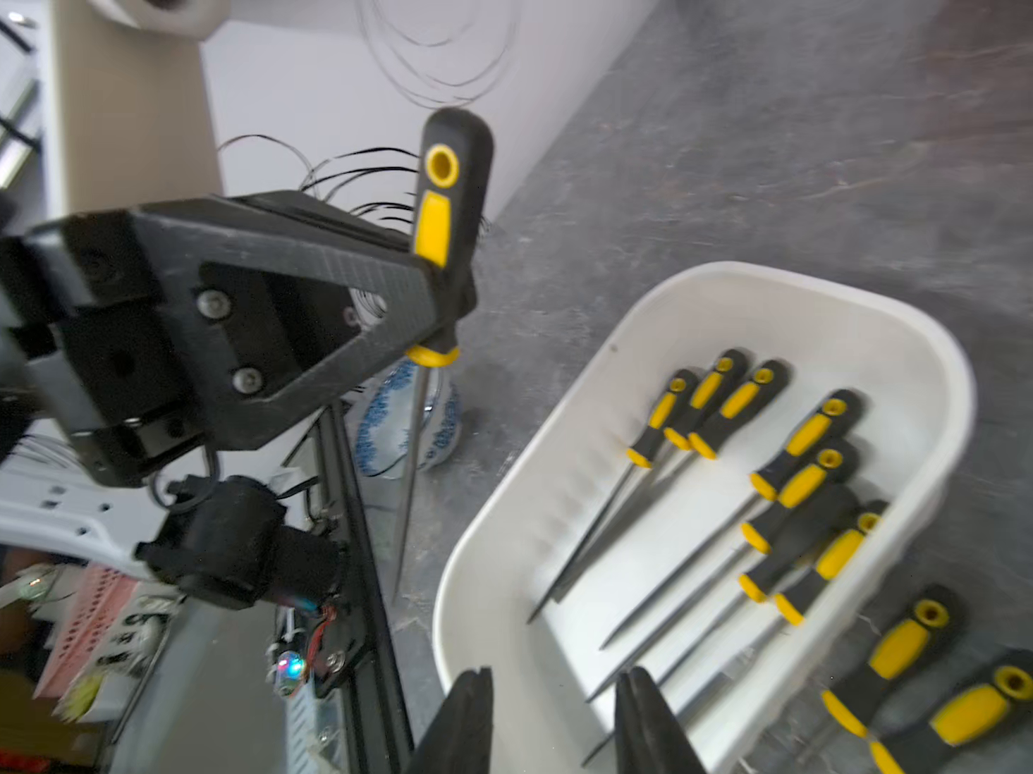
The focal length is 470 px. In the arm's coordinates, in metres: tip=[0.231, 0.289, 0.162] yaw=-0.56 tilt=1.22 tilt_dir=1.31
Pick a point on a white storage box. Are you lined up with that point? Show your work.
White storage box: at (915, 323)
Spot straight below the gripper: (725, 734)
Error right in the picture ≈ 0.095 m
Error up in the picture ≈ 0.114 m
Picture right, in the arm's axes = (cos(yaw), sin(yaw)) = (cos(-0.56), sin(-0.56)) = (0.847, -0.531)
Picture up, in the arm's axes = (-sin(yaw), cos(yaw)) = (0.531, 0.847)
Move = error right * picture right + error up * picture up = 0.095 * (0.847, -0.531) + 0.114 * (0.531, 0.847) = (0.141, 0.046) m
Target = tip + move = (0.231, 0.289) + (0.141, 0.046) = (0.372, 0.335) m
Length of the move = sqrt(0.141^2 + 0.046^2) = 0.148 m
Lined up (within 0.02 m)? 0.148 >= 0.02, so no
